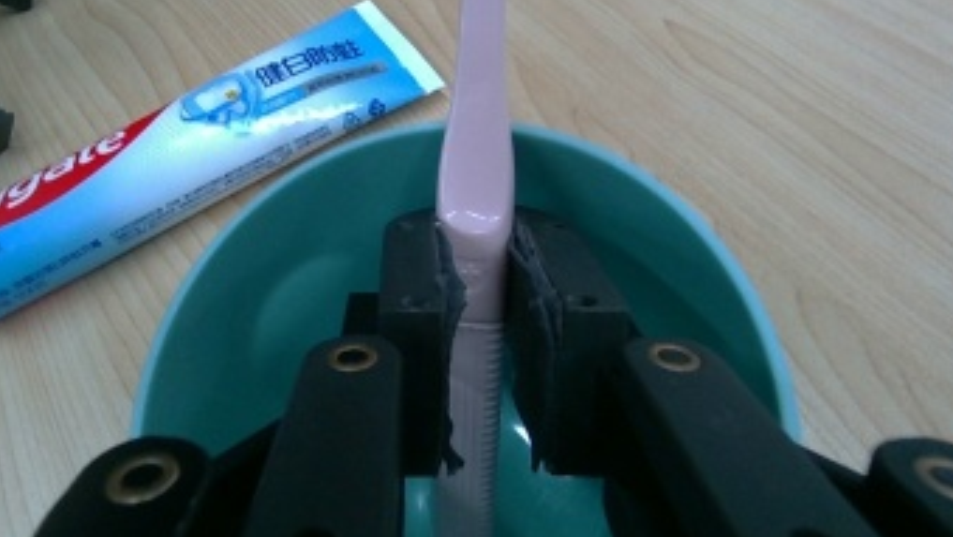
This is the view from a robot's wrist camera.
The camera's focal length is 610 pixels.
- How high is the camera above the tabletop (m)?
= 0.180
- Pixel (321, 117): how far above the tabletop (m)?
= 0.016
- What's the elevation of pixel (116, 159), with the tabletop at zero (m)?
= 0.030
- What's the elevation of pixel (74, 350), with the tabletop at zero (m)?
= 0.000
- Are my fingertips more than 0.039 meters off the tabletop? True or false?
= true
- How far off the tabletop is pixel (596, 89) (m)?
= 0.000
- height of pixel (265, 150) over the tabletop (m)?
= 0.016
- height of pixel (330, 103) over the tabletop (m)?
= 0.016
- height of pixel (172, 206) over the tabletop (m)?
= 0.016
